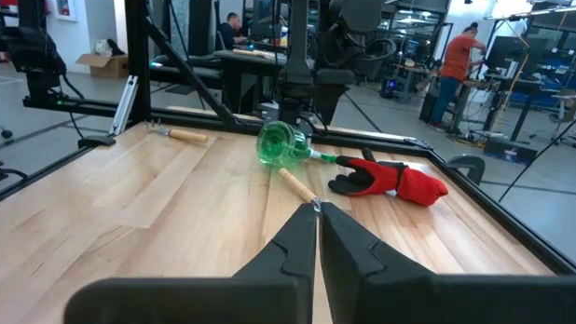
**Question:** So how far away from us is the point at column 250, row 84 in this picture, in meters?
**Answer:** roughly 1.317 meters

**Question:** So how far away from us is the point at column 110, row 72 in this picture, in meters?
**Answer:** roughly 5.449 meters

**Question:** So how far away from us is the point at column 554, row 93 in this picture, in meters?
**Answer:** roughly 4.850 meters

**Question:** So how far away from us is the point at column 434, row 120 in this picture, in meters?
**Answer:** roughly 5.078 meters

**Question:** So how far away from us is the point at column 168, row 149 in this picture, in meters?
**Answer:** roughly 0.607 meters

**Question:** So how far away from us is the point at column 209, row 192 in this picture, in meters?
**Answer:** roughly 0.471 meters

